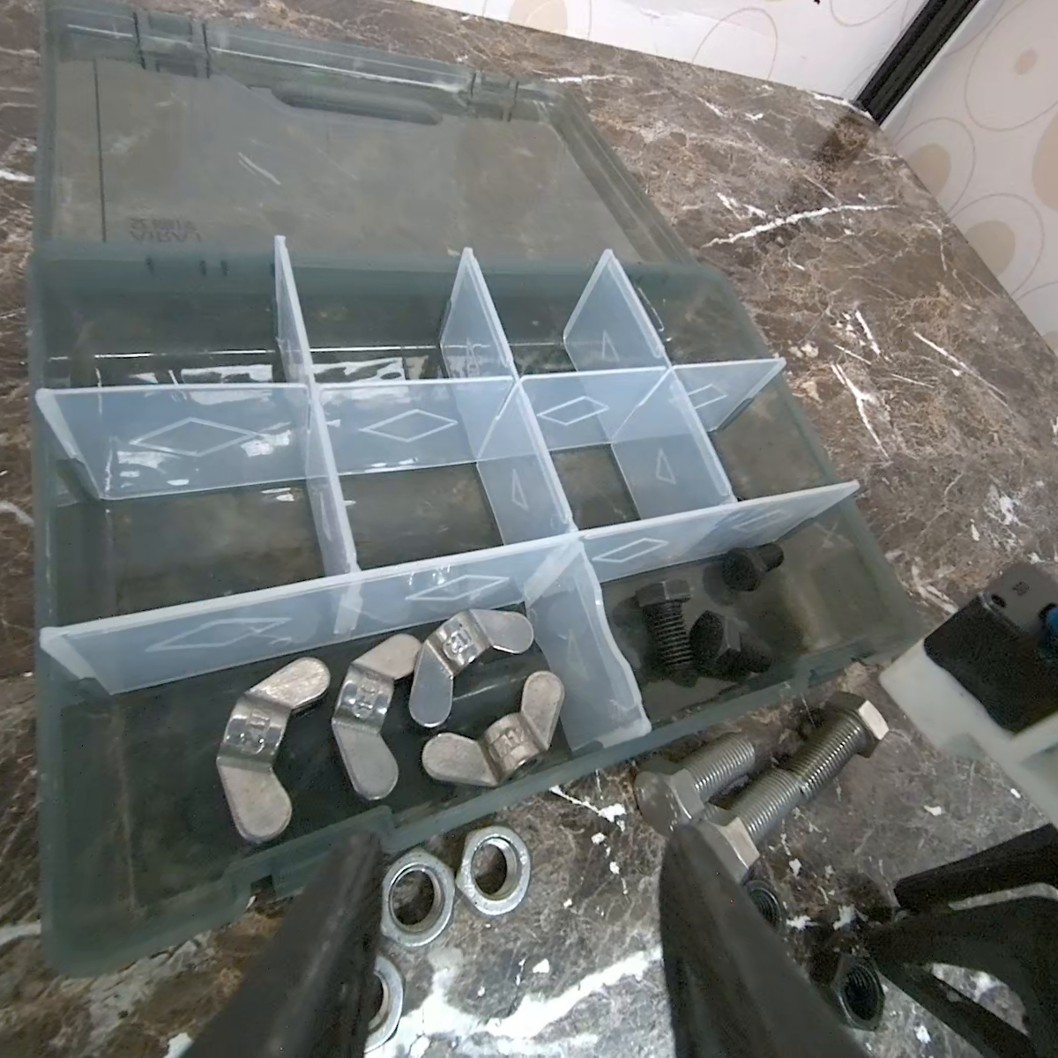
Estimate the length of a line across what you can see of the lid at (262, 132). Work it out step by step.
Real span ≈ 30.8 cm
Endpoints: (51, 120), (611, 153)
Apparent span = √((611 − 51)² + (153 − 120)²) = 561 px
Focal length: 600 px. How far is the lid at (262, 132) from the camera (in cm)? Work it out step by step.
Distance = focal length × real span ÷ apparent span = 600 × 30.8 ÷ 561 = 32.9 cm
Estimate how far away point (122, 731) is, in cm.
18.2
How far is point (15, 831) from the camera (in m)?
0.166
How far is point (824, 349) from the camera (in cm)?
40.7
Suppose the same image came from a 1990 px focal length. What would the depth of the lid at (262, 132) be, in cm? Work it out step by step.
Distance = focal length × real span ÷ apparent span = 1990 × 30.8 ÷ 561 = 109.3 cm
